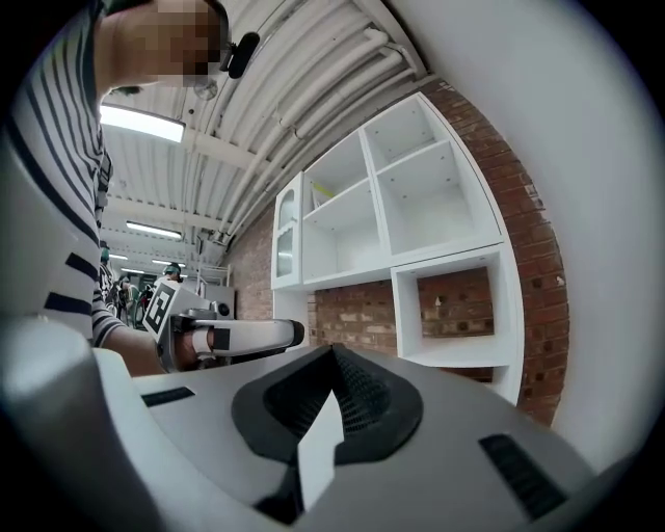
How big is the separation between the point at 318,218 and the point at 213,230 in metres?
3.38

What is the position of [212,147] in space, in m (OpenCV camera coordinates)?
(-1.261, -1.225, 1.179)

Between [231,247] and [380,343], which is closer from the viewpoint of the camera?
[380,343]

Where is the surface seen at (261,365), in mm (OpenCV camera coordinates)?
(-39, 56, 73)

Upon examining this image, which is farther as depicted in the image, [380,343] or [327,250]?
[327,250]

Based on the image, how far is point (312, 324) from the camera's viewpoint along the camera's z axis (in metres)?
1.06

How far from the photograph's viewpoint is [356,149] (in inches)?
26.87

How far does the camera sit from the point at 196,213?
2.35 metres

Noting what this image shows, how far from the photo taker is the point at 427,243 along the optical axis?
0.56 metres

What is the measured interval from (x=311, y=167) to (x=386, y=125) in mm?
444

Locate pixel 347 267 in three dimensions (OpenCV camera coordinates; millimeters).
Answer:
(80, 21, 838)

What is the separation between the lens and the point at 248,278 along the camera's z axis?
2056 millimetres

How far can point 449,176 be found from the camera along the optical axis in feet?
1.48

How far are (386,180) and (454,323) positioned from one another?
0.60 meters

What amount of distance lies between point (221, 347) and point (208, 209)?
10.690 ft

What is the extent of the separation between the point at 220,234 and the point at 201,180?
1.07 meters

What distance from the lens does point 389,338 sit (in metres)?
0.68

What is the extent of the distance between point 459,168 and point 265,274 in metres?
1.82

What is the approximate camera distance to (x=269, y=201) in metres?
1.95

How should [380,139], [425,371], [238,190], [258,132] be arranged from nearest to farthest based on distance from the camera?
[425,371], [380,139], [258,132], [238,190]

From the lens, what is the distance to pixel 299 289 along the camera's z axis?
86.2 centimetres

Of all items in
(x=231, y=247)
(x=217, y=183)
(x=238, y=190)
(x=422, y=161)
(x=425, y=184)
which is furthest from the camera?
(x=231, y=247)

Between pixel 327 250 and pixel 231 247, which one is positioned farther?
pixel 231 247
